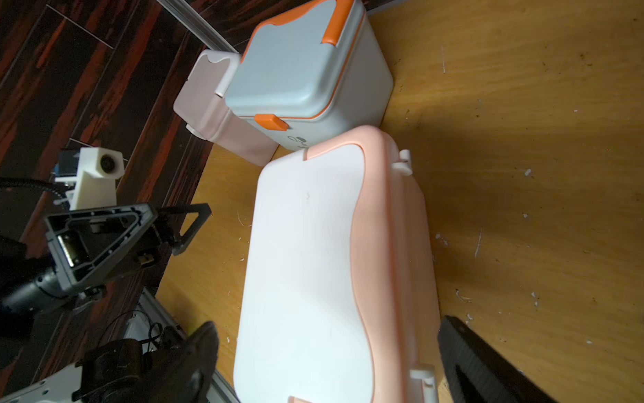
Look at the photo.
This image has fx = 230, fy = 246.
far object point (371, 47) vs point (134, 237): point (371, 47)
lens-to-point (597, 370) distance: 182 mm
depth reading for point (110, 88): 576 mm
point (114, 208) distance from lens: 228 mm
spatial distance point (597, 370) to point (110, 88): 926 mm
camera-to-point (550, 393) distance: 192 mm
